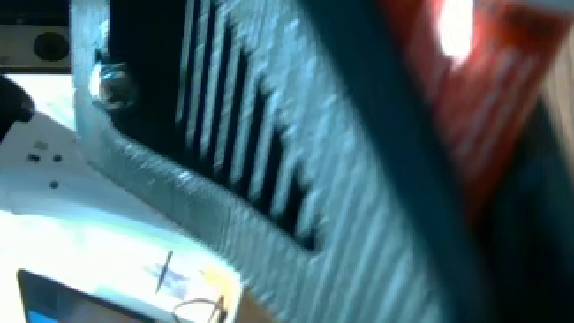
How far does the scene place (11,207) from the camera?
1.242 ft

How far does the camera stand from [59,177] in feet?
1.25

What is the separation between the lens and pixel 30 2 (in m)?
0.09

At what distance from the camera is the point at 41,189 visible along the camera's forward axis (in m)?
0.38

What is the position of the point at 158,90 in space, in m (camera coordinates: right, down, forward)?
(-0.017, -0.010, 0.078)

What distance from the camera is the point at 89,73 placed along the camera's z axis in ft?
0.27

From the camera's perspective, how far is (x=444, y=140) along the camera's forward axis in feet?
0.14

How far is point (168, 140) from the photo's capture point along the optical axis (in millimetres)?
77

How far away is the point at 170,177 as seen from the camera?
0.07 metres

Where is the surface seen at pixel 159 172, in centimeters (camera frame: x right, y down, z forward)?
(-1.6, 0.1, 7.7)

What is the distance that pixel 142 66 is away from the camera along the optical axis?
0.08 m

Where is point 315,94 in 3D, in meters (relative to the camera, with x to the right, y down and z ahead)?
(0.002, -0.005, 0.045)
